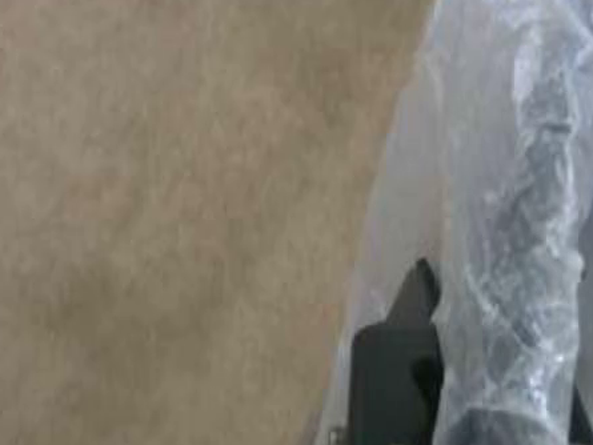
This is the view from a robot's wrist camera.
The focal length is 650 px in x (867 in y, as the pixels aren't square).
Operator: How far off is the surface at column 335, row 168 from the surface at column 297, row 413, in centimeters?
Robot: Roughly 18 cm
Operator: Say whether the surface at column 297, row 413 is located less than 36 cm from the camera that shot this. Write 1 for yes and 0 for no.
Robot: 0
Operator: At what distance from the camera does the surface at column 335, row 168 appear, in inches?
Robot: Roughly 22 in
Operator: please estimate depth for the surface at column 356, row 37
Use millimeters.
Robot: Roughly 651 mm
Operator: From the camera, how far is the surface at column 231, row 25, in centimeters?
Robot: Roughly 62 cm
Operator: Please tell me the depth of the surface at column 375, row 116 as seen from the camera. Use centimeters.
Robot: Roughly 61 cm
